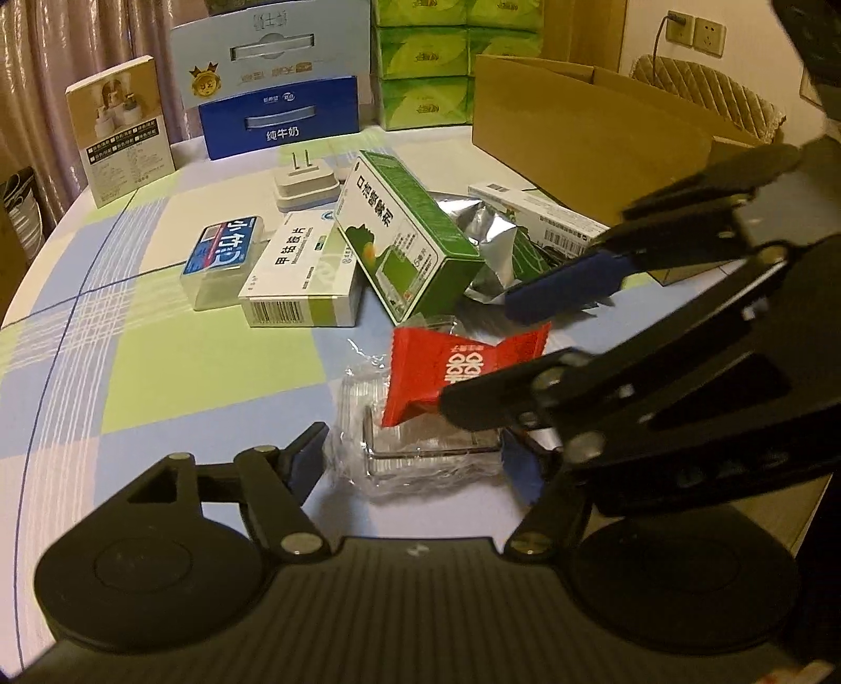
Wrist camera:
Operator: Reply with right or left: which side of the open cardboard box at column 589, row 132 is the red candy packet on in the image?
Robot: Left.
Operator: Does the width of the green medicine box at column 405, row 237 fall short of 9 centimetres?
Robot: Yes.
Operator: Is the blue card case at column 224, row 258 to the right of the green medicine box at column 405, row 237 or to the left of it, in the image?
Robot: Left.
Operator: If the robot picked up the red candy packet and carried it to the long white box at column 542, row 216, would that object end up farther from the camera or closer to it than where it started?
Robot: Farther.
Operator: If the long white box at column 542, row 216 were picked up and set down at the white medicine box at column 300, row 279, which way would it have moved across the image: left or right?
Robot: Left.
